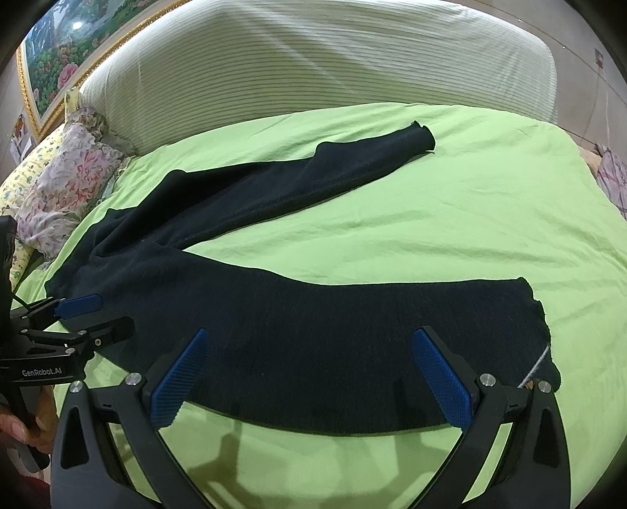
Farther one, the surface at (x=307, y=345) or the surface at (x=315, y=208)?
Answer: The surface at (x=315, y=208)
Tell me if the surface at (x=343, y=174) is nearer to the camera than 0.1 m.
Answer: No
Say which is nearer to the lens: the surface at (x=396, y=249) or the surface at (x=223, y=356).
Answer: The surface at (x=223, y=356)
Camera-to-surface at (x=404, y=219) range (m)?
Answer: About 0.243 m
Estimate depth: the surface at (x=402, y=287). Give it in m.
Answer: About 0.188 m
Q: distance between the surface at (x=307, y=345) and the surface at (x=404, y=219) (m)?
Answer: About 0.163 m
